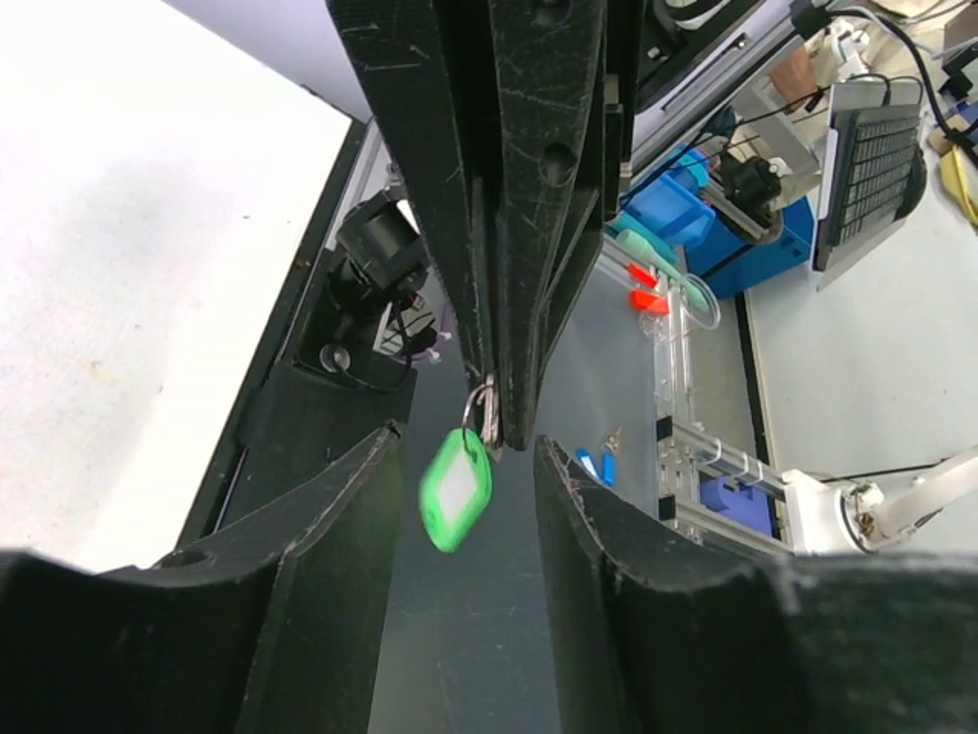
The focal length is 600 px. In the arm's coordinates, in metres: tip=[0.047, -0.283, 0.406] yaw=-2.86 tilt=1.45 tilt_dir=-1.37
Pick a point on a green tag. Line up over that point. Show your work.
Green tag: at (456, 482)
Spot straight below the gripper: (169, 626)
Error right in the image ≈ 0.005 m
Error up in the image ≈ -0.005 m (measured in the arm's xy plane; from this camera angle, the point appears above the landing spot)
Image right, in the arm's axes = (cos(yaw), sin(yaw)) = (cos(-2.86), sin(-2.86)) = (-0.961, -0.278)
Image up, in the arm's axes = (-sin(yaw), cos(yaw)) = (0.278, -0.961)
Move = error right * image right + error up * image up = 0.005 * (-0.961, -0.278) + (-0.005) * (0.278, -0.961) = (-0.006, 0.003) m
Goal = tip + move = (0.047, -0.283) + (-0.006, 0.003) = (0.041, -0.280) m
Distance to move = sqrt((-0.006)^2 + 0.003^2) = 0.007 m
Lined up before moving (within 0.02 m)? 0.007 < 0.02, so yes
